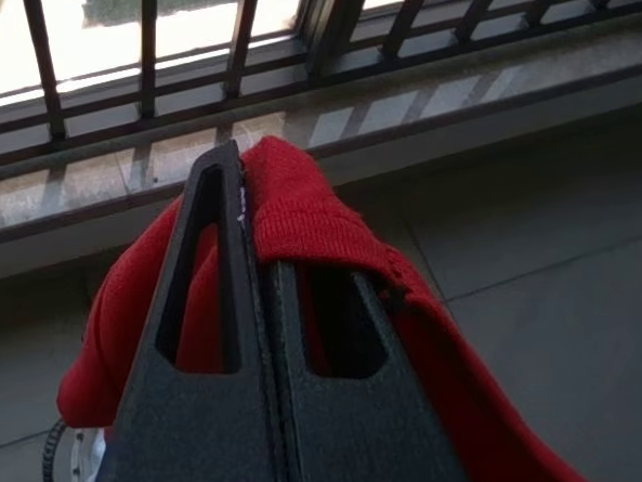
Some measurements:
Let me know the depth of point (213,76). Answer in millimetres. 1028 mm.
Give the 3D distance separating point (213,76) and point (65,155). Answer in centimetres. 25 cm.
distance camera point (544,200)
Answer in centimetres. 150 cm.
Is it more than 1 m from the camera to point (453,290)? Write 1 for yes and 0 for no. 1
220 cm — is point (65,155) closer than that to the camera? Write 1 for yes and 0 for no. 1
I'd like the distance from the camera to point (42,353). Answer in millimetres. 1158 mm.
